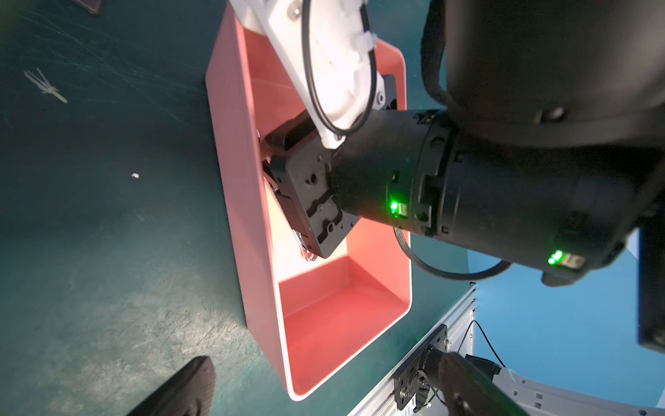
Along the approach direction, how far is the salmon-pink storage box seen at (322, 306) past the fingertips? [millimeters]

The salmon-pink storage box: 126 mm.

Lateral offset, tool tip to the salmon-pink storage box? [millimeters]

For the salmon-pink storage box: 8 mm to the left.

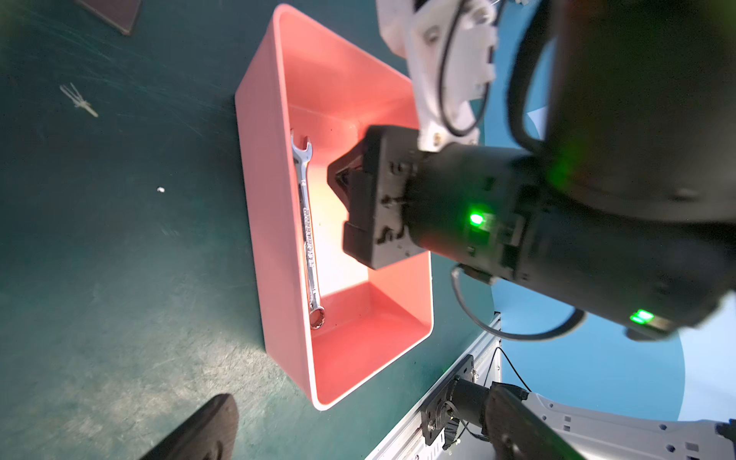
Along the approach direction, how far is the salmon-pink storage box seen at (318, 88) past the fingertips? [millimeters]

The salmon-pink storage box: 184 mm.

Lateral offset, tool tip to the salmon-pink storage box? [millimeters]

For the salmon-pink storage box: 39 mm to the left.

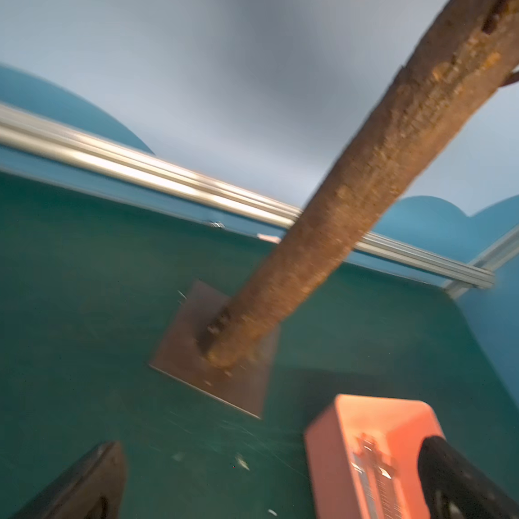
Along the approach direction, how far is the salmon-pink storage box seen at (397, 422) past the fingertips? [millimeters]

The salmon-pink storage box: 206 mm.

Lateral offset, tool tip to the salmon-pink storage box? [millimeters]

For the salmon-pink storage box: 164 mm to the right.

